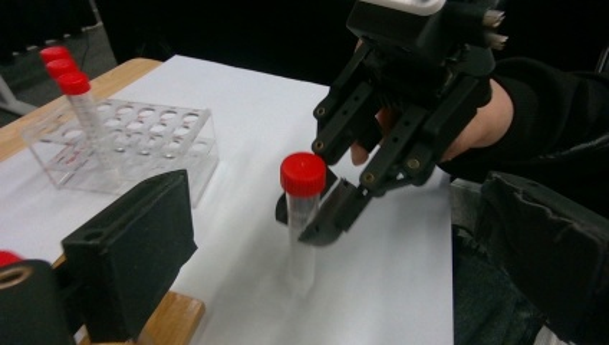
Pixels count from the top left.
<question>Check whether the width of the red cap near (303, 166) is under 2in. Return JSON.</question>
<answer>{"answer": true}</answer>
